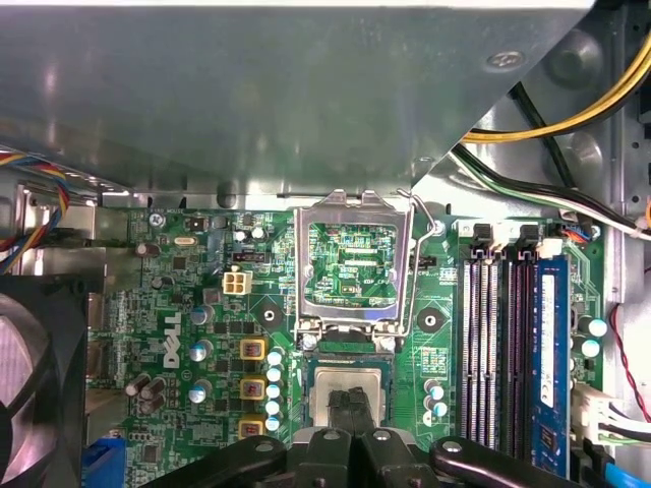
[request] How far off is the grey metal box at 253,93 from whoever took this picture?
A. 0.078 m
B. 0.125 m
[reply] A
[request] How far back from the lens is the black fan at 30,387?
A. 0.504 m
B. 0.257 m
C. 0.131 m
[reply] C
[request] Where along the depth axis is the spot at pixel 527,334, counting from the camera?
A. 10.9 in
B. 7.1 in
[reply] B
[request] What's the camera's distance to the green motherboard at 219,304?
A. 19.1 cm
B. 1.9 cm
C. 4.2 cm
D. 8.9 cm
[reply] A
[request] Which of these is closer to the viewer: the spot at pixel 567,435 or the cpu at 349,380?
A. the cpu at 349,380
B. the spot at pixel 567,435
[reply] B
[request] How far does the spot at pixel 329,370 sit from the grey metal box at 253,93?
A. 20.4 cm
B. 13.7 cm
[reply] B
